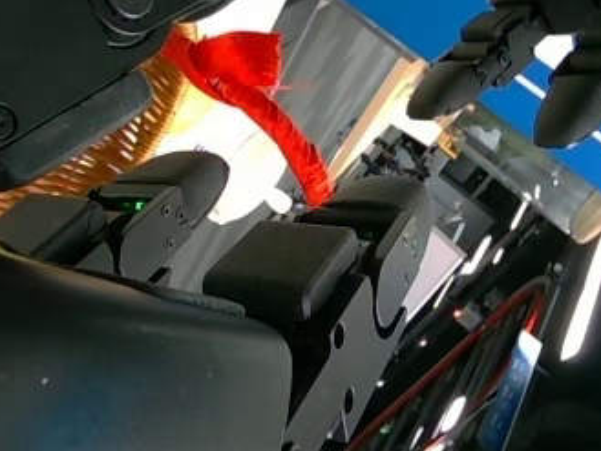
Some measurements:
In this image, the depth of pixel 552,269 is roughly 4.74 m.
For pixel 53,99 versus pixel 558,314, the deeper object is pixel 558,314.
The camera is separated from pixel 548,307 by 4.51 m.
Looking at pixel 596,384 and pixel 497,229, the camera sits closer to pixel 596,384.
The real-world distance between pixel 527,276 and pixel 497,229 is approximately 0.37 m.
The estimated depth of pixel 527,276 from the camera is 4.96 m.
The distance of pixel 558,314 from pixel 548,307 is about 0.09 m.
